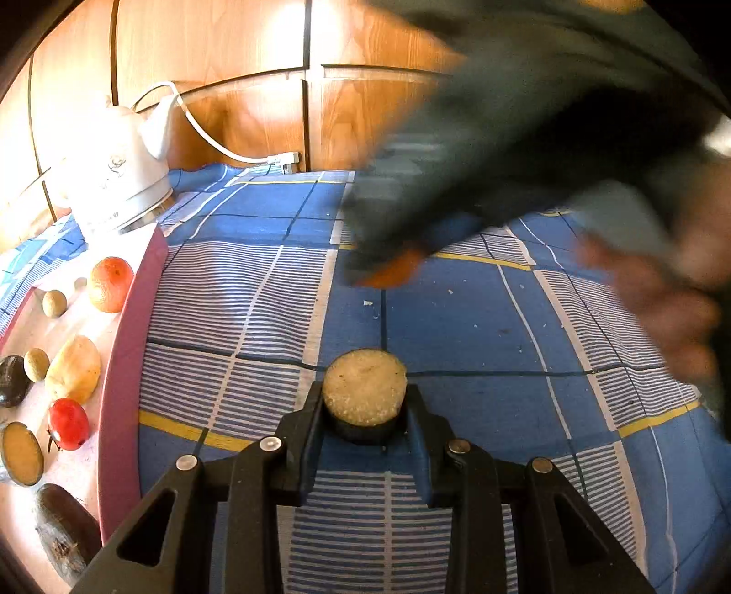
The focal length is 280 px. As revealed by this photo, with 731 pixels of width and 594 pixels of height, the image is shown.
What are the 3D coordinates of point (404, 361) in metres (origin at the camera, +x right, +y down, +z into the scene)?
(0.021, 0.021, 0.141)

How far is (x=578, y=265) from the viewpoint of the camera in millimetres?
227

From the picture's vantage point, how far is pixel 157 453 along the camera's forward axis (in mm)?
89

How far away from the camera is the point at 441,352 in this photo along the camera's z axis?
0.478 ft

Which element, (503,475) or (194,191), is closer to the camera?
(503,475)

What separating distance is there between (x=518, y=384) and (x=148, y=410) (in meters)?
0.19

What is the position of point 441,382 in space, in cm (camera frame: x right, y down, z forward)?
(3.8, 3.1, 13.2)

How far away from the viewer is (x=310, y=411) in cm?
9.3

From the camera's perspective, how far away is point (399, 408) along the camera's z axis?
10.1cm

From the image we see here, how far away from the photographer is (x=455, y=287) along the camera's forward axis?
187 mm

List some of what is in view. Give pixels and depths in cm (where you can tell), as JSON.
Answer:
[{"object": "pink-rimmed tray", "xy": [123, 366], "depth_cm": 9.7}, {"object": "round eggplant slice", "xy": [364, 389], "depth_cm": 10.3}, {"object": "red fruit", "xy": [68, 423]}]

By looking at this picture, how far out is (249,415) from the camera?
0.11 metres

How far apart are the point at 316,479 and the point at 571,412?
0.441ft

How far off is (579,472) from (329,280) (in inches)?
7.37

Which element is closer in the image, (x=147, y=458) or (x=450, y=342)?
(x=147, y=458)

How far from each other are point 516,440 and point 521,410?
0.058 feet

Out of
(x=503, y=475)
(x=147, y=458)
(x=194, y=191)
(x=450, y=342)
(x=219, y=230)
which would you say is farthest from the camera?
(x=194, y=191)

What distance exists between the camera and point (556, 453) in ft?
0.33
